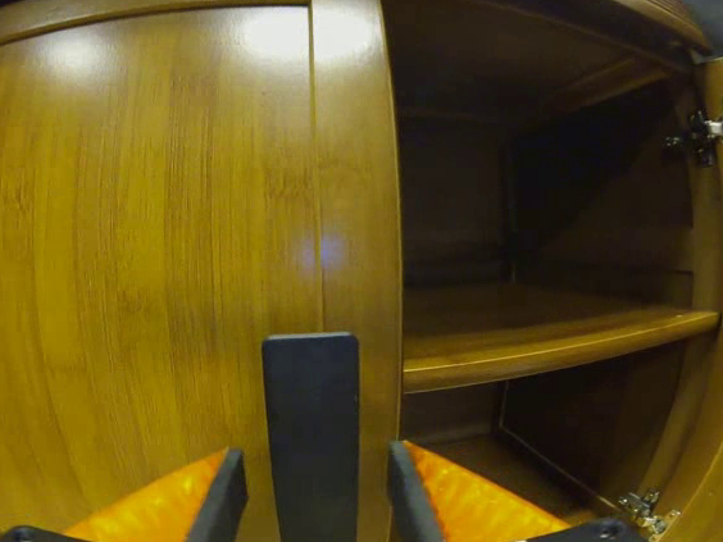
Operator: Please determine whether the shelf at (x=544, y=331) is closer to the camera than the point at (x=123, y=390). Answer yes or no.
Robot: no
Operator: what is distance of the point at (x=310, y=53) to the camera
Use centimeters. Just the number.
Robot: 14.8
Operator: Estimate how far the point at (x=512, y=44) lies from the shelf at (x=544, y=331) in the physical scene. Use centimeters. Just the number.
Robot: 22.5
Operator: Give me the depth of the point at (x=459, y=327). Use centimeters. Just the number.
Robot: 25.5
Operator: Check whether the distance from the camera to the point at (x=539, y=54) is below 13 cm. Answer yes or no.
Robot: no
Operator: How far is the point at (x=123, y=390) to the point at (x=310, y=53)? Use centimeters. Just the number.
Robot: 17.7
